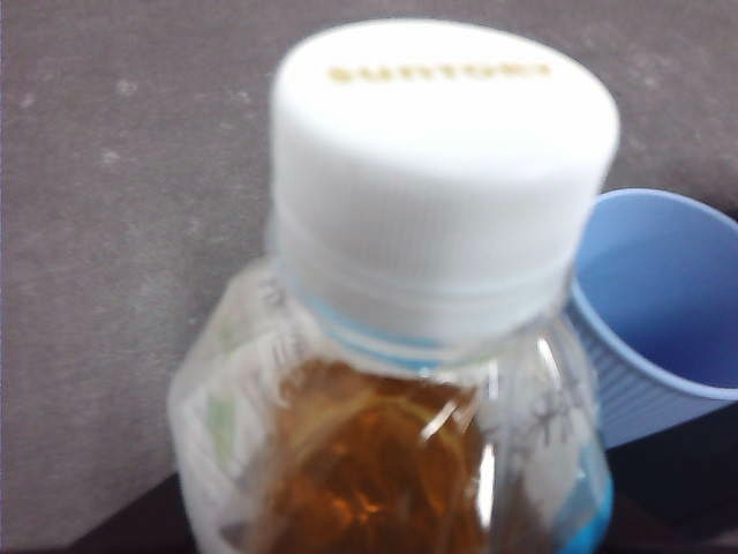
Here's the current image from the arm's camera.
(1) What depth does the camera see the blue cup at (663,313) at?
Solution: Roughly 227 millimeters.
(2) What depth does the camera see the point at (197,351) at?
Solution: Roughly 269 millimeters.
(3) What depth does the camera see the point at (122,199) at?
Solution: Roughly 324 millimeters.
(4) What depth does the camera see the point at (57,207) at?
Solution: Roughly 316 millimeters.
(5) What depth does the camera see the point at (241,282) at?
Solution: Roughly 297 millimeters.
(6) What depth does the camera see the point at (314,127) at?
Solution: Roughly 365 millimeters.
